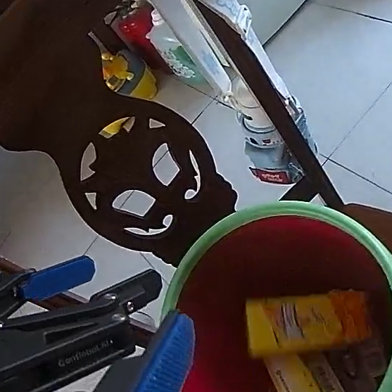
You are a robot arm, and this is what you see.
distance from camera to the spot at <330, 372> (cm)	42
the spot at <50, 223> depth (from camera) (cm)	183
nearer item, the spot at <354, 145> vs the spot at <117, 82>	spot at <354, 145>
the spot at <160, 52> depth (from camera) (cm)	168
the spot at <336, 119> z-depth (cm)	127
